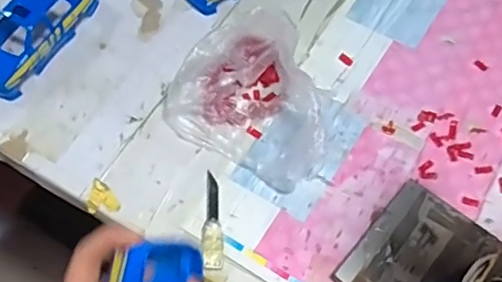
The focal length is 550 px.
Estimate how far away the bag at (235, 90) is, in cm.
43.4
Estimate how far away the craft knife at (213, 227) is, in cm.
41.9
